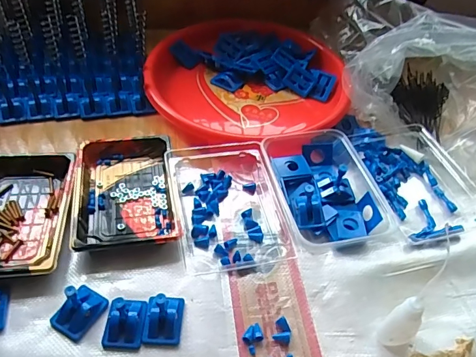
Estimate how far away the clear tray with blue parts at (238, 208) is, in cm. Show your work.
Edge pixels: (218, 145), (238, 270)
Actual size ≈ 14.5 cm
Size in pixels = √((238 - 218)² + (270 - 145)²) = 127 px
Focal length ≈ 420 px
Depth = focal length · actual size / size in pixels = 420 · 14.5 / 127 = 48.0 cm
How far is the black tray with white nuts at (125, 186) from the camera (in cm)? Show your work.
Edge pixels: (126, 138), (126, 244)
Actual size ≈ 12.1 cm
Size in pixels = 244 - 138 = 106 px
Depth = focal length · actual size / size in pixels = 420 · 12.1 / 106 = 47.9 cm
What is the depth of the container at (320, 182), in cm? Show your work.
Edge pixels: (300, 132), (349, 244)
Actual size ≈ 14.5 cm
Size in pixels = √((349 - 300)² + (244 - 132)²) = 122 px
Depth = focal length · actual size / size in pixels = 420 · 14.5 / 122 = 49.9 cm
